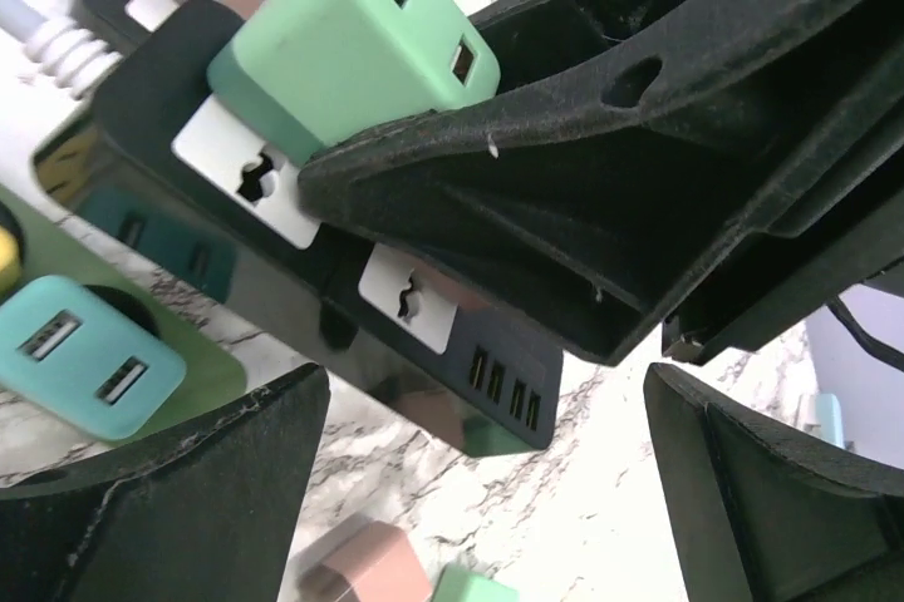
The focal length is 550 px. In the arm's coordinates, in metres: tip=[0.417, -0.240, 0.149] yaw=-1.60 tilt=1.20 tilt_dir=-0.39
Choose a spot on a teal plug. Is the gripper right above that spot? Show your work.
Teal plug: at (64, 350)
Going straight down, the gripper lands at: (488, 376)
Error right in the image: about -0.089 m
Error up in the image: about 0.005 m
Image right, in the arm's axes = (cos(yaw), sin(yaw)) = (cos(-1.60), sin(-1.60)) = (-0.029, -1.000)
Image up, in the arm's axes = (-sin(yaw), cos(yaw)) = (1.000, -0.029)
Move = error right * image right + error up * image up = -0.089 * (-0.029, -1.000) + 0.005 * (1.000, -0.029) = (0.008, 0.089) m
Goal = tip + move = (0.417, -0.240) + (0.008, 0.089) = (0.425, -0.151) m
Distance to move = sqrt(0.008^2 + 0.089^2) = 0.089 m
Lined up (within 0.02 m)? 0.089 >= 0.02, so no
